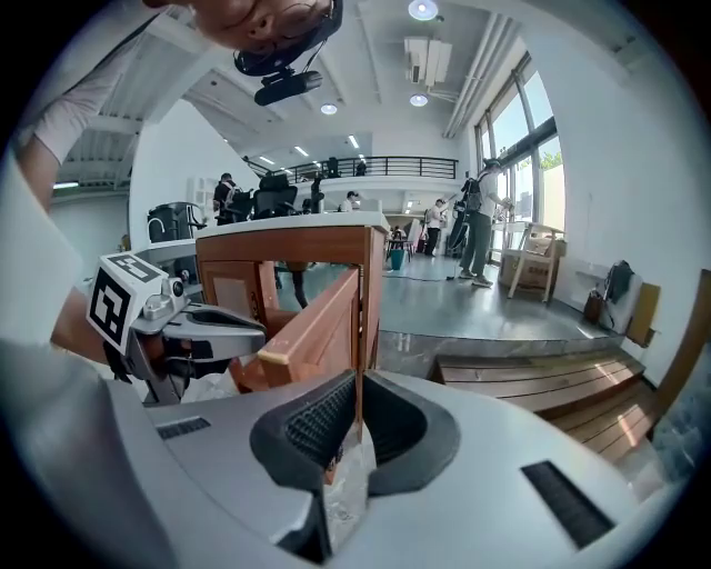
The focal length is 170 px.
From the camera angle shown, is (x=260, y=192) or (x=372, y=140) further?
(x=372, y=140)

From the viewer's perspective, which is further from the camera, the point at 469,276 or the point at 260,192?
the point at 469,276

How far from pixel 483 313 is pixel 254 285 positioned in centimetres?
138.6

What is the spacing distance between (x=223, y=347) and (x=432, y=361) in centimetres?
93.9

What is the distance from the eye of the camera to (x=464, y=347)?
0.76m

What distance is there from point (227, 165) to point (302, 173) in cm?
448.0

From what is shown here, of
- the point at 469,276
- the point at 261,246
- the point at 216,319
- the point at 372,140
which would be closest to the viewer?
the point at 216,319

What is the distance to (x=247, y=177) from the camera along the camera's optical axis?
3.93 meters

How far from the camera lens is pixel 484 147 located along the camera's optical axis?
383.9 cm

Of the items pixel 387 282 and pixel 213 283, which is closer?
pixel 213 283

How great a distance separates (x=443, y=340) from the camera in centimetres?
79.1

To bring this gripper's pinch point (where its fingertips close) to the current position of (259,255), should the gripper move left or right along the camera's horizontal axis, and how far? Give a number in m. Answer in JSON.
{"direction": "left", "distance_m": 0.243}

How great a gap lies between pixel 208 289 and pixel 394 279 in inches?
72.05

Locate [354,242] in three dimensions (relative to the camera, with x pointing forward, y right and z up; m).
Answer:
(0.318, -0.009, 0.076)

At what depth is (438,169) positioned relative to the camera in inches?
231.51

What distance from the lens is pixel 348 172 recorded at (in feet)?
21.88

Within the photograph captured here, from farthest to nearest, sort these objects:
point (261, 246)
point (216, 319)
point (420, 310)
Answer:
point (420, 310)
point (261, 246)
point (216, 319)

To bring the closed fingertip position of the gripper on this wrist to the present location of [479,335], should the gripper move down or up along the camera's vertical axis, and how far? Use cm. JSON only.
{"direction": "down", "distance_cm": 24.1}

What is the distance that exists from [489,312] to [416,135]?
26.195ft

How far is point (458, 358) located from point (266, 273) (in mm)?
951

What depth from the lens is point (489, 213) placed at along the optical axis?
5.585 feet

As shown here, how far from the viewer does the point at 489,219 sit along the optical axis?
173.1 centimetres

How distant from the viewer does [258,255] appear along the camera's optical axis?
1.242 ft

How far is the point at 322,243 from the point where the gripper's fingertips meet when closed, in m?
0.27

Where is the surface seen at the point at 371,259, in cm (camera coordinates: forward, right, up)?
(33.1, 2.4, 4.5)

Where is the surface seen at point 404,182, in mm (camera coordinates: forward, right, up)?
(6148, 1848, 4066)

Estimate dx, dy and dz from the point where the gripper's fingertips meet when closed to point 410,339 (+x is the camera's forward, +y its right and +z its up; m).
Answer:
(0.727, 0.273, -0.248)
